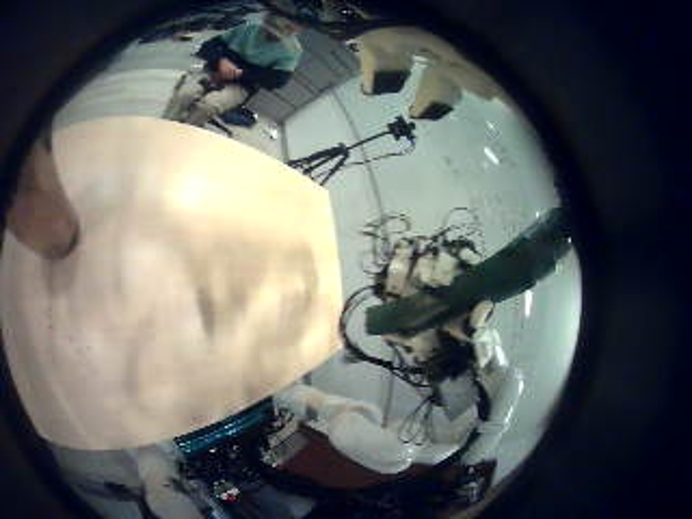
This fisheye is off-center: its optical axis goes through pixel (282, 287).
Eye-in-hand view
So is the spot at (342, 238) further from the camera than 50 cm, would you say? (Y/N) Y
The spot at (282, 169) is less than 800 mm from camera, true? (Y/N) Y
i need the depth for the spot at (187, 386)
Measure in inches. roughly 10.5 in
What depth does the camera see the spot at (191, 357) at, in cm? roughly 28.4 cm
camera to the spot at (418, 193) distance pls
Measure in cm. roughly 75.9 cm
